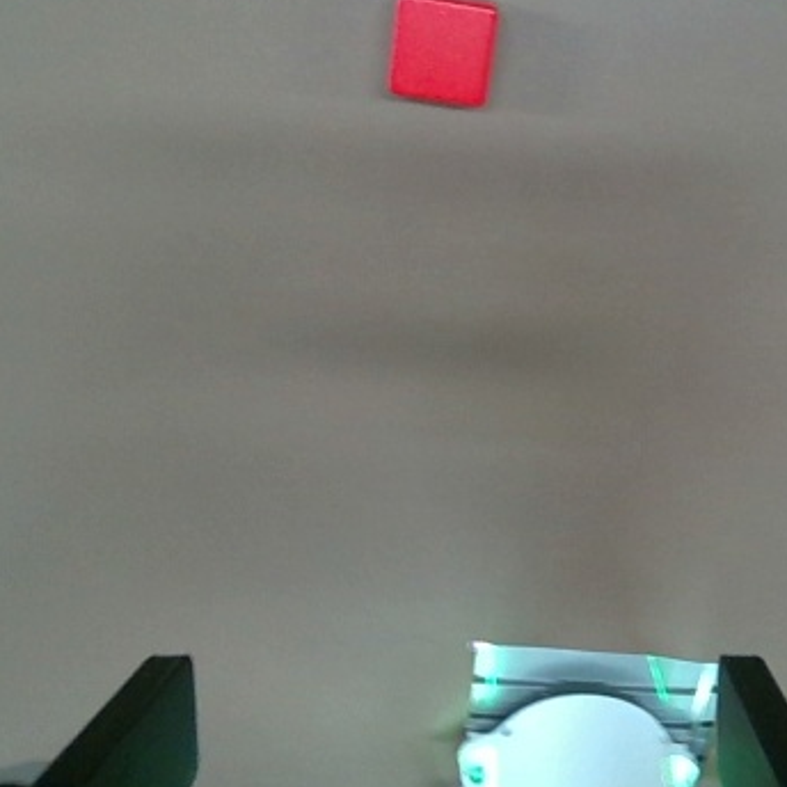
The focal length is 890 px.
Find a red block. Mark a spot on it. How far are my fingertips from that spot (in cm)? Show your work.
Where the fingertips would meet: at (459, 677), depth ≈ 16.4 cm
Red block: at (444, 40), depth ≈ 43.5 cm
Ahead = object depth - fingertip depth = 43.5 - 16.4 = 27.1 cm
Right of the fingertips ≈ -2.4 cm
Down from the fingertips ≈ -21.1 cm
Total distance = sqrt(ahead^2 + right^2 + down^2) = sqrt(27.1^2 + (-2.4)^2 + (-21.1)^2) = 34.4 cm
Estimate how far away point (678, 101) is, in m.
0.493
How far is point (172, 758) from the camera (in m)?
0.142
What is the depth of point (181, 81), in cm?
48.1
